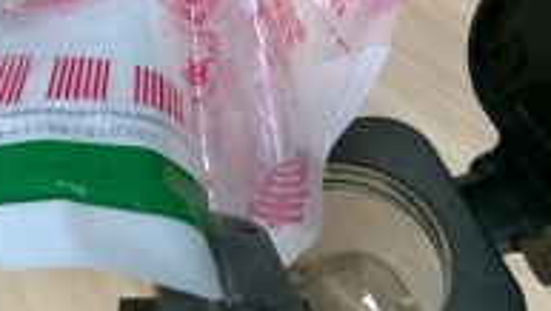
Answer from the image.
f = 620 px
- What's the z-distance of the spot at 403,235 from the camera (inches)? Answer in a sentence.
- The spot at 403,235 lies at roughly 6.8 inches from the camera.
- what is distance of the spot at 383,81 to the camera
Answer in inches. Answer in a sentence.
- The camera sees the spot at 383,81 at a depth of 11.3 inches.
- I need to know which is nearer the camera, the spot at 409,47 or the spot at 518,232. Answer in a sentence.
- Comparing the spot at 409,47 with the spot at 518,232, the nearer to the camera is the spot at 518,232.
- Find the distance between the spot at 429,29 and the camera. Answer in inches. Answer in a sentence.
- From the lens, the spot at 429,29 is about 11.8 inches away.
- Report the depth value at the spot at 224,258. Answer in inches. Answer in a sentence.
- The photo places the spot at 224,258 at a depth of 3.7 inches.
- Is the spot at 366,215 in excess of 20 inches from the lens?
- no
